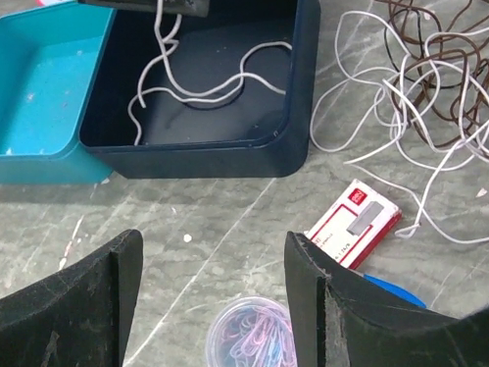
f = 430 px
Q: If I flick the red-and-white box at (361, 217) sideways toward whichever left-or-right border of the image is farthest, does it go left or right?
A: Left.
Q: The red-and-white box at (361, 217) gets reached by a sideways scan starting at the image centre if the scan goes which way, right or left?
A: Right.
